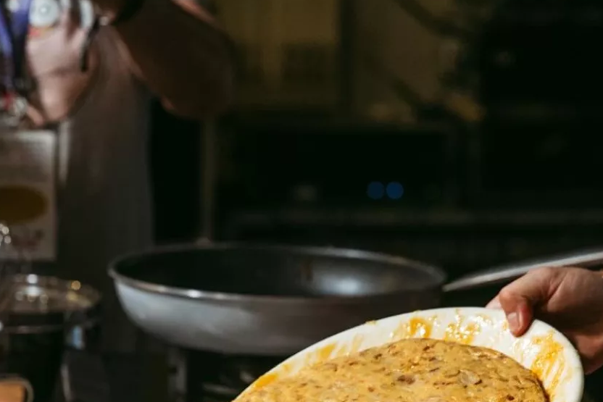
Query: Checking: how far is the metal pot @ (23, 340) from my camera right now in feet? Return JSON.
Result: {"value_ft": 5.9}
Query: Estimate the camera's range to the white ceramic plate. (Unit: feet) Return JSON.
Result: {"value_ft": 5.1}
